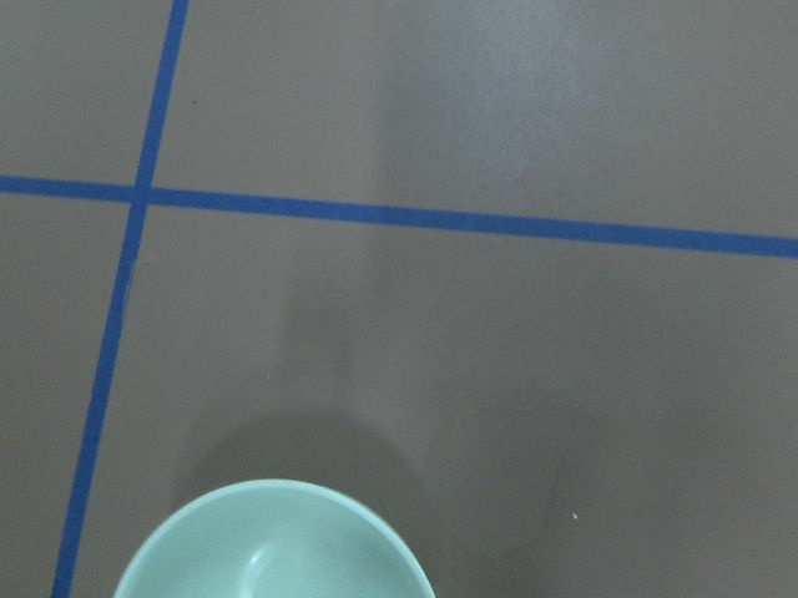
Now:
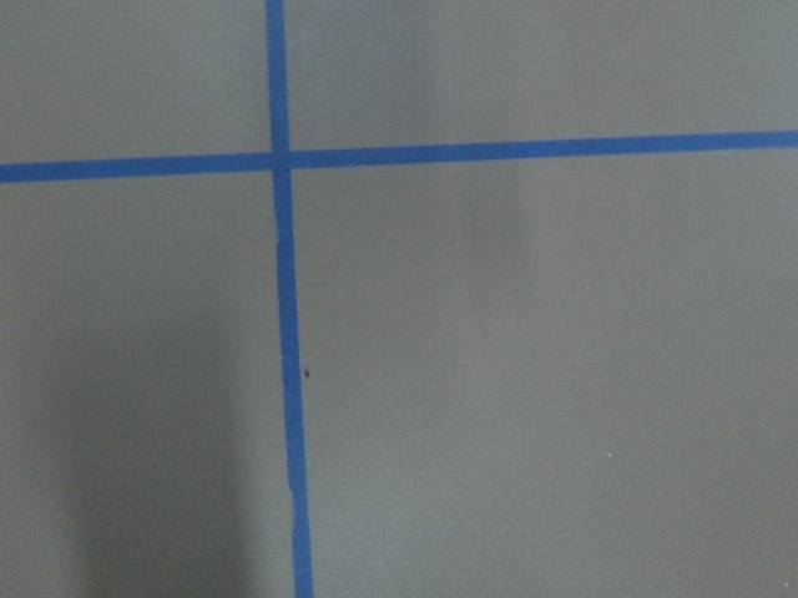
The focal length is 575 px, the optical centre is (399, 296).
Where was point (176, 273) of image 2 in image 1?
[797, 368]
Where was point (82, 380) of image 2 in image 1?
[675, 472]
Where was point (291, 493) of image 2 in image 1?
out of view
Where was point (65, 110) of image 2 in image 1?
[691, 173]
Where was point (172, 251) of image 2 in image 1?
[795, 341]
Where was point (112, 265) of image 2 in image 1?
[724, 347]
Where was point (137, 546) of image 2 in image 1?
out of view
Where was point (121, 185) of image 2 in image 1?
[744, 259]
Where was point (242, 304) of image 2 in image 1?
out of view
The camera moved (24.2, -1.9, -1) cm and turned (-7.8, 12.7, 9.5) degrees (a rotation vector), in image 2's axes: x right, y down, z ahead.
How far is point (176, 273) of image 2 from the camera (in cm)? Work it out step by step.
Match in image 1: (797, 368)
Lens distortion: small
Without the rotation = (797, 368) rotated by (7.8, -12.7, -9.5) degrees = (631, 237)
Disparity in x = 631 - 176 = 455 px
Pixels from centre = 631 - 399 = 232 px
Depth = (focal length × move right - pixels from centre × move ahead) / disparity = (575 × 24.2 - 232 × (-1)) / 455 = (13915 - (-232)) / 455 = 14147 / 455 = 31.1 cm
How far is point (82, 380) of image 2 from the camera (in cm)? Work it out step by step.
Match in image 1: (675, 472)
Lens distortion: small
Without the rotation = (675, 472) rotated by (7.8, -12.7, -9.5) degrees = (543, 347)
Disparity in x = 543 - 82 = 461 px
Pixels from centre = 543 - 399 = 144 px
Depth = (focal length × move right - pixels from centre × move ahead) / disparity = (575 × 24.2 - 144 × (-1)) / 461 = (13915 - (-144)) / 461 = 14059 / 461 = 30.5 cm
